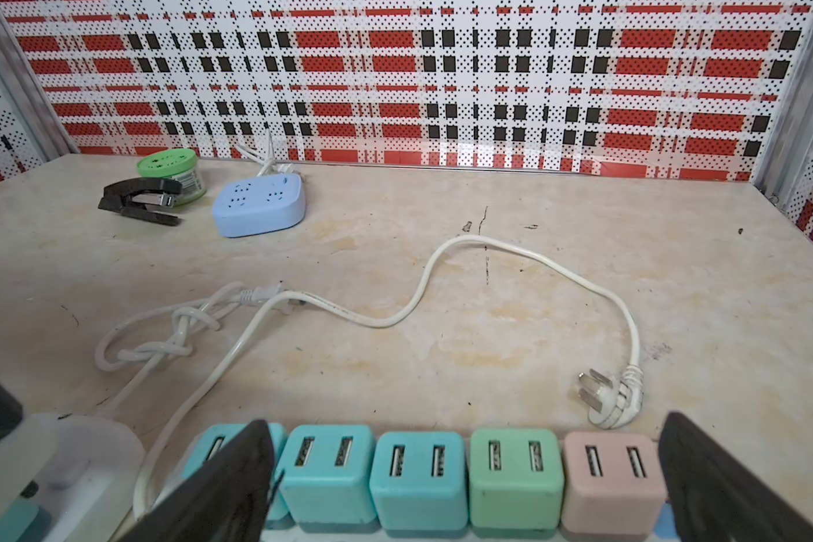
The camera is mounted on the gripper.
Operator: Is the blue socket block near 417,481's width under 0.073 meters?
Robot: Yes.
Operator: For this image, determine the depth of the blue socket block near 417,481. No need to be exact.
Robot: Roughly 0.16 meters.
